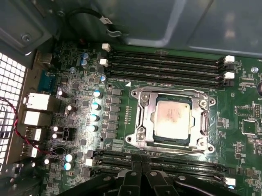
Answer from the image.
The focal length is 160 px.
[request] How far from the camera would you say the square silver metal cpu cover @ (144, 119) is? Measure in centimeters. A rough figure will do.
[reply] 19
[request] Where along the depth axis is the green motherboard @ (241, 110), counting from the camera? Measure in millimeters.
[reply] 193
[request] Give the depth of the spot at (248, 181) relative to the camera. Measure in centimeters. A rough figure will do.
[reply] 18
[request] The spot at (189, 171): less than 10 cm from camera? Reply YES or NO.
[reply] NO
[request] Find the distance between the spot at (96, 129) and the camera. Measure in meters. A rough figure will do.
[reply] 0.19
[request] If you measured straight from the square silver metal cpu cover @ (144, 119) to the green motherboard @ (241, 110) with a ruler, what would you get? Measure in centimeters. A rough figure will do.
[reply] 12
